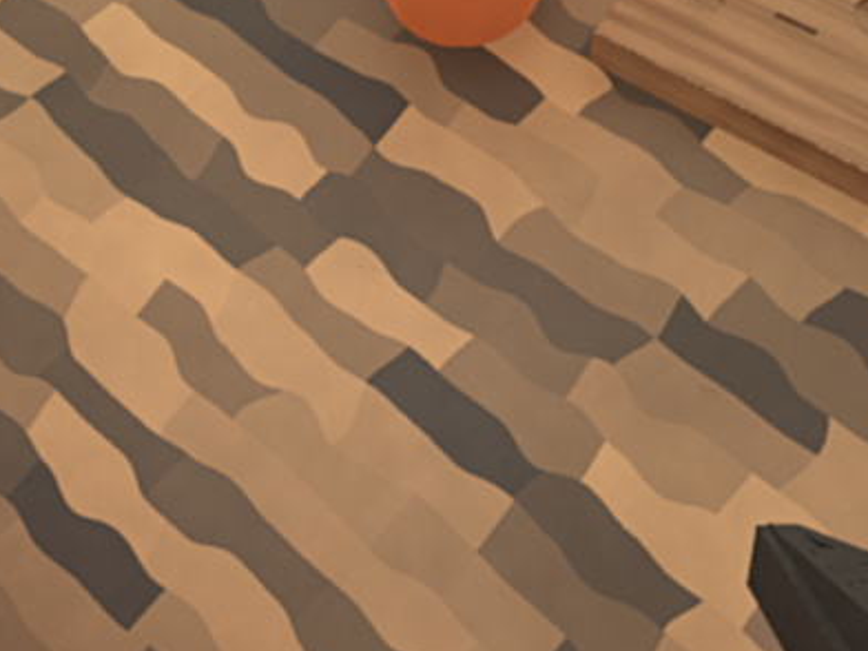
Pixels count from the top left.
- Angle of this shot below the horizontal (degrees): 75 deg
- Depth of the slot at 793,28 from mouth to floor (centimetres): 0.4 centimeters
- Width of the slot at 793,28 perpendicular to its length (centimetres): 0.8 centimeters
